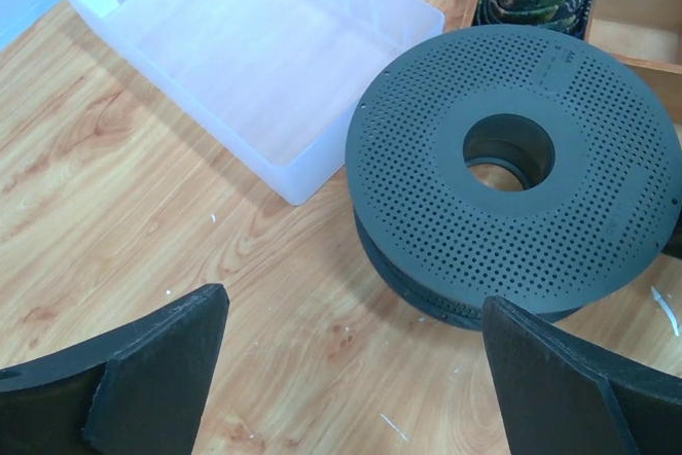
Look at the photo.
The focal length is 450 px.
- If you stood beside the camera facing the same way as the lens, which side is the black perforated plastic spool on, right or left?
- Right.
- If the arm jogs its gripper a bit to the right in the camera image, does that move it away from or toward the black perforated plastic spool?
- Toward.
